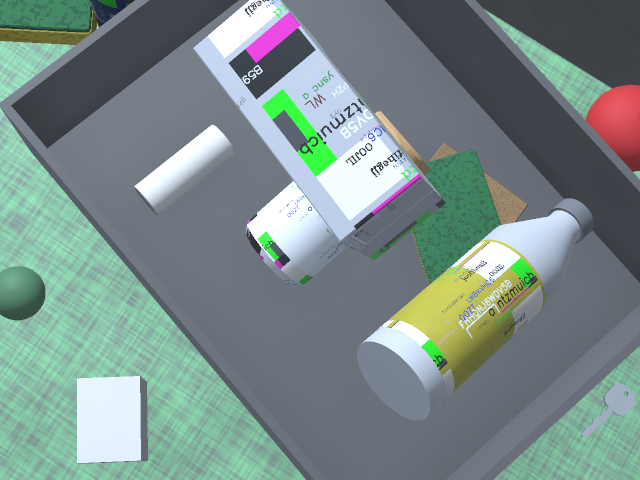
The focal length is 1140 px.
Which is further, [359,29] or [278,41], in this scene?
[359,29]

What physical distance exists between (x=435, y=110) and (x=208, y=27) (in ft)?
0.629

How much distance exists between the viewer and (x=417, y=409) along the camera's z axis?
71.7cm

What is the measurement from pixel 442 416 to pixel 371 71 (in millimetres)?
276

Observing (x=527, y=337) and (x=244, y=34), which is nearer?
(x=244, y=34)

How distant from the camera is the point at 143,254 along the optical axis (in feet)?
2.840

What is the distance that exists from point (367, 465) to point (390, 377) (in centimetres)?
15.0

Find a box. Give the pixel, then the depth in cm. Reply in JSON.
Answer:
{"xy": [318, 127], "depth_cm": 69.2}

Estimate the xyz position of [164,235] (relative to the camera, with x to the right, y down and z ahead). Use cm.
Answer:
(-11.9, -0.3, 86.9)

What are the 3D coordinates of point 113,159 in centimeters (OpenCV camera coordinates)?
(-15.9, -6.2, 87.9)

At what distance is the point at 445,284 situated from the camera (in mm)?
736

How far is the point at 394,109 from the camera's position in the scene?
0.900 m

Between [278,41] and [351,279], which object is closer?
[278,41]

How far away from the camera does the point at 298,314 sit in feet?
2.834

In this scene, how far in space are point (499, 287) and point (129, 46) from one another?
1.048 ft

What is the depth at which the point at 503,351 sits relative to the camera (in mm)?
868

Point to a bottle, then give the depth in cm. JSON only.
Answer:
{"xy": [471, 311], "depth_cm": 72.1}

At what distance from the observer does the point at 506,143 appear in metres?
0.901

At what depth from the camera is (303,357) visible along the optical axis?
858 mm
